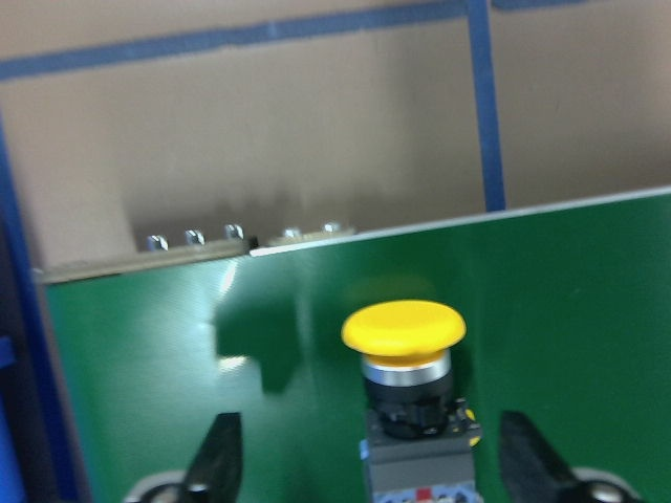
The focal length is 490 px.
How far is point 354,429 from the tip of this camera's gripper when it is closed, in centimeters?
2.6

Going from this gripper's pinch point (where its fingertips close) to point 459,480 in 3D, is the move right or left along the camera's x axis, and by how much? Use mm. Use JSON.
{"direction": "right", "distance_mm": 28}

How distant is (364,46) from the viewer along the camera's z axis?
9.24 inches

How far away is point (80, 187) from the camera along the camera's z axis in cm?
24.0

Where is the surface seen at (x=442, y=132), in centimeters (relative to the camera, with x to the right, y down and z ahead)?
(5.2, -6.0, 23.9)

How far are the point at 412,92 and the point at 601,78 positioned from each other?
0.093 meters

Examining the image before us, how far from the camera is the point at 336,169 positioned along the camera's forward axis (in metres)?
0.241

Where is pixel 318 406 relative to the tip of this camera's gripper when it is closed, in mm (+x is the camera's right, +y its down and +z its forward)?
(-20, 0, 22)

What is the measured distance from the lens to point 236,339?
0.178 meters

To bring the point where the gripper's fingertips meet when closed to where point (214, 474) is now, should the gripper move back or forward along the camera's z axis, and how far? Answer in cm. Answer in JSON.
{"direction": "back", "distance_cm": 4.5}

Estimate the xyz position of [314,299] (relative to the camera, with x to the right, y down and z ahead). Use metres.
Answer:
(-0.009, 0.017, 0.177)

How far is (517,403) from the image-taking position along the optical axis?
18.3 cm

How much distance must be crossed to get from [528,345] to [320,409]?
0.081m

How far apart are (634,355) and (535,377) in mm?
38

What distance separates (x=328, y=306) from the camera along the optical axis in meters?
0.178

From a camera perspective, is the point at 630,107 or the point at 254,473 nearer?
the point at 254,473

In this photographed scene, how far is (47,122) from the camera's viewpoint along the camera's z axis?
237 mm

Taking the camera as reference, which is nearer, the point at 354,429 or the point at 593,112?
the point at 354,429

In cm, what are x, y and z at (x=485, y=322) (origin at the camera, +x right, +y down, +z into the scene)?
(5.5, 2.5, 18.0)

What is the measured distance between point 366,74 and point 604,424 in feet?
0.600

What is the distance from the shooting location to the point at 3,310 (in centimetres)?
24.6

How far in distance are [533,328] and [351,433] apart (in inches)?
3.08

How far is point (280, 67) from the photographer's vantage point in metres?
0.235

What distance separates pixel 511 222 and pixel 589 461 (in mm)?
97
